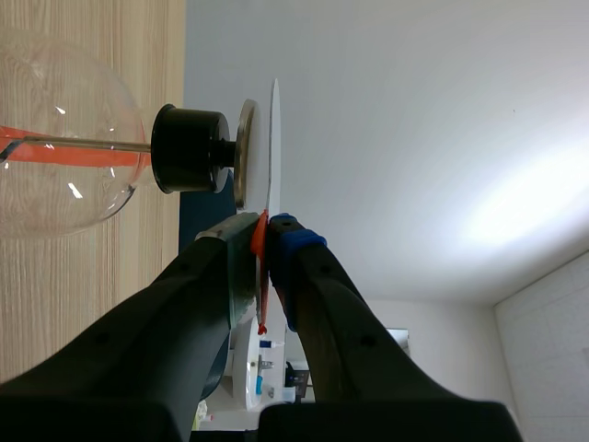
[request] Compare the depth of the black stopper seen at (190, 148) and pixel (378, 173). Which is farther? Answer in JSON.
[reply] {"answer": "pixel (378, 173)"}
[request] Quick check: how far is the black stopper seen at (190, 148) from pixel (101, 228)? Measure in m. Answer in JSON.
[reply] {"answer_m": 0.23}
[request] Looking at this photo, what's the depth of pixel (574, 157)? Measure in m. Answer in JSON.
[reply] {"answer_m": 1.42}
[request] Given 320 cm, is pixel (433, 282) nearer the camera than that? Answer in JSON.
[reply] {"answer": true}
